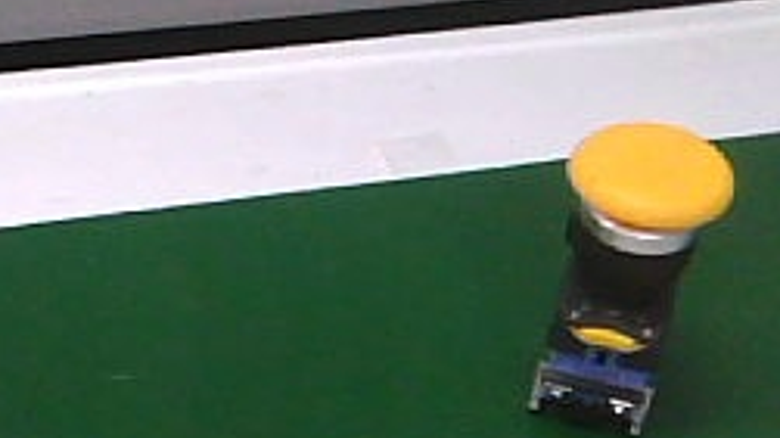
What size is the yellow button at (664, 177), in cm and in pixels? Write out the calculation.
Actual size ≈ 3.8 cm
Edges: (570, 177), (731, 177)
Size in pixels = 731 - 570 = 161 px
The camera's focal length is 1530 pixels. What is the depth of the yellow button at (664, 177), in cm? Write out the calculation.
Distance = focal length * actual size / size in pixels = 1530 * 3.8 / 161 = 36.1 cm
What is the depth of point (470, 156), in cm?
61.7
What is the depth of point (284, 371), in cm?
42.0
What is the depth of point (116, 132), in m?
0.620
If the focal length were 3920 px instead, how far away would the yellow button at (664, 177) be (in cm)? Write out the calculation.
Distance = focal length * actual size / size in pixels = 3920 * 3.8 / 161 = 92.5 cm
